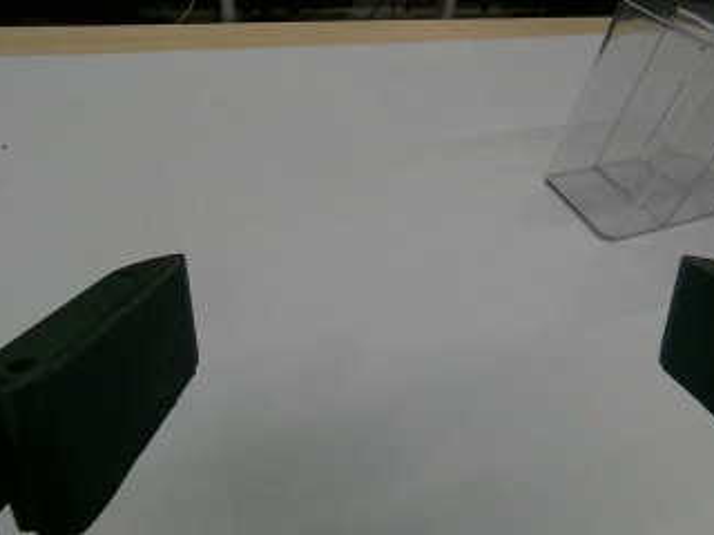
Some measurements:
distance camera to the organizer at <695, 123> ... 19.5 centimetres.
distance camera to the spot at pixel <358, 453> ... 16.2 centimetres.
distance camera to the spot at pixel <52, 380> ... 6.0 centimetres.
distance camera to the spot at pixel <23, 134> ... 26.7 centimetres.
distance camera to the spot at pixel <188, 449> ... 15.9 centimetres.
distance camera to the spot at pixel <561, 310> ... 21.1 centimetres.
